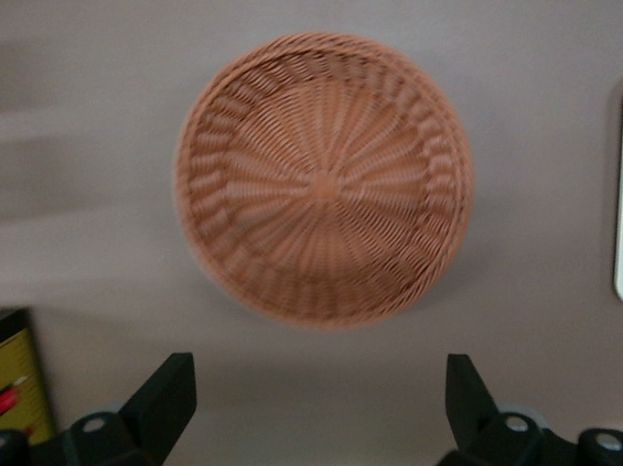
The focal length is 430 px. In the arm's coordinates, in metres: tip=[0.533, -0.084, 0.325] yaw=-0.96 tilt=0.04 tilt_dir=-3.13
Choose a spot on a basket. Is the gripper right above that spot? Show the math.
Basket: pixel (324, 179)
Spot straight below the gripper: (349, 216)
Error right in the image: about -0.027 m
Error up in the image: about 0.041 m
Image right, in the arm's axes = (cos(yaw), sin(yaw)) = (cos(-0.96), sin(-0.96)) = (0.574, -0.819)
Image up, in the arm's axes = (-sin(yaw), cos(yaw)) = (0.819, 0.574)
Move = error right * image right + error up * image up = -0.027 * (0.574, -0.819) + 0.041 * (0.819, 0.574) = (0.018, 0.046) m
Target = tip + move = (0.533, -0.084) + (0.018, 0.046) = (0.551, -0.038) m
Length of the move = sqrt(0.018^2 + 0.046^2) = 0.049 m
Lined up (within 0.02 m)? 0.049 >= 0.02, so no
